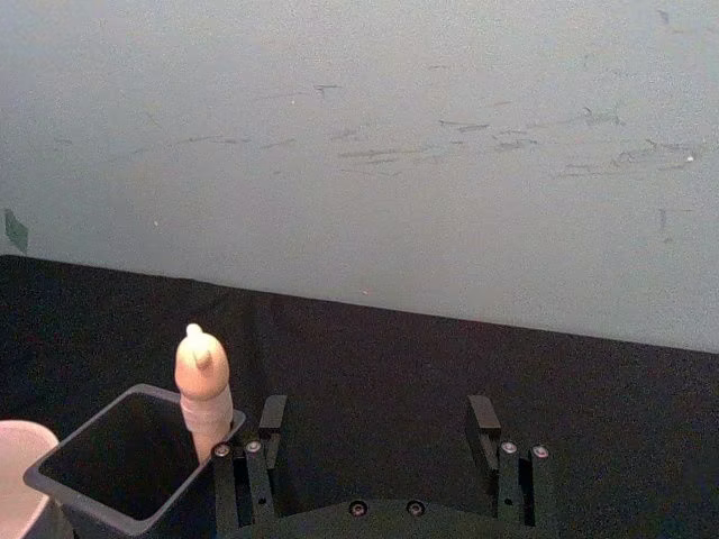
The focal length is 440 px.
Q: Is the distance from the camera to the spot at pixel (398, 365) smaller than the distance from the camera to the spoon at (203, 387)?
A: Nope.
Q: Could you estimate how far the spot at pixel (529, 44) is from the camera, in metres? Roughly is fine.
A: 0.31 metres.
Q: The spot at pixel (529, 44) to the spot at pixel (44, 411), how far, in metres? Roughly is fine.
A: 0.48 metres.
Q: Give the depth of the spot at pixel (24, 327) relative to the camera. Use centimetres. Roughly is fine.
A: 52 centimetres.
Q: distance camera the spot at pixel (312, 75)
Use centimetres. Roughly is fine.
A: 39 centimetres.
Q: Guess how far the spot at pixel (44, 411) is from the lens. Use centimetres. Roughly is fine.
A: 37 centimetres.
